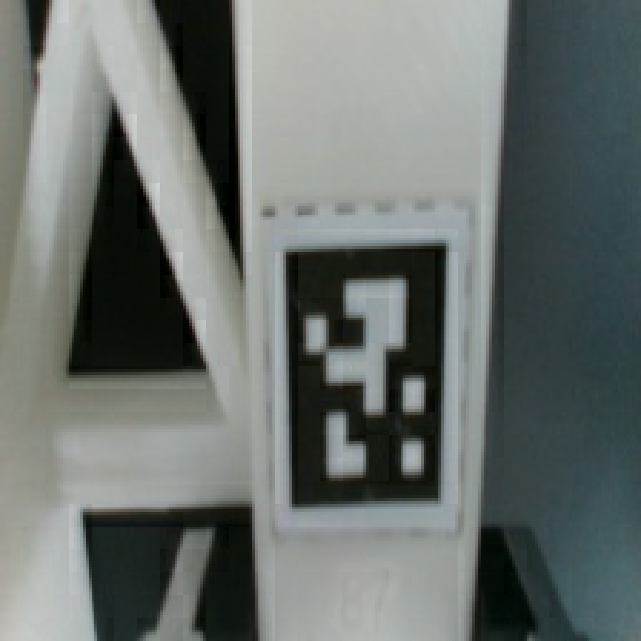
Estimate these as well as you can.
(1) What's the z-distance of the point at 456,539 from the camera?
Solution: Somewhere near 6.2 centimeters.
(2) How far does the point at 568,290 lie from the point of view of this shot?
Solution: Approximately 8.6 centimeters.
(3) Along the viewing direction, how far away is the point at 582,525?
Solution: Roughly 9.4 centimeters from the viewpoint.
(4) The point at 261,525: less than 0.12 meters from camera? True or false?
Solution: True
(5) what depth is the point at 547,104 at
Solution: It's about 8.0 centimeters away.
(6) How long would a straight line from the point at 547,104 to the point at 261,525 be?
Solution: They're about 6.4 centimeters apart.
